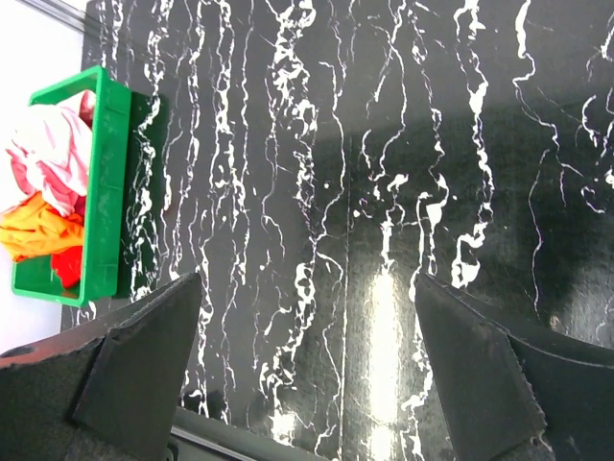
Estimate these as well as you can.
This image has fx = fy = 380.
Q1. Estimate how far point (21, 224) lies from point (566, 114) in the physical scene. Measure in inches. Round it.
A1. I get 28 in.

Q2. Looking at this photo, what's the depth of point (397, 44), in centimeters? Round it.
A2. Close to 38 cm.

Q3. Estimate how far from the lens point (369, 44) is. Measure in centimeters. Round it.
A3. 40 cm from the camera.

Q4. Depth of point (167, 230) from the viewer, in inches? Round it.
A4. The depth is 22 in.

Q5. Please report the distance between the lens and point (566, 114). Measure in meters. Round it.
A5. Roughly 0.30 m from the viewpoint.

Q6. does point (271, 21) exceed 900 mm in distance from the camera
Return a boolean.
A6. False

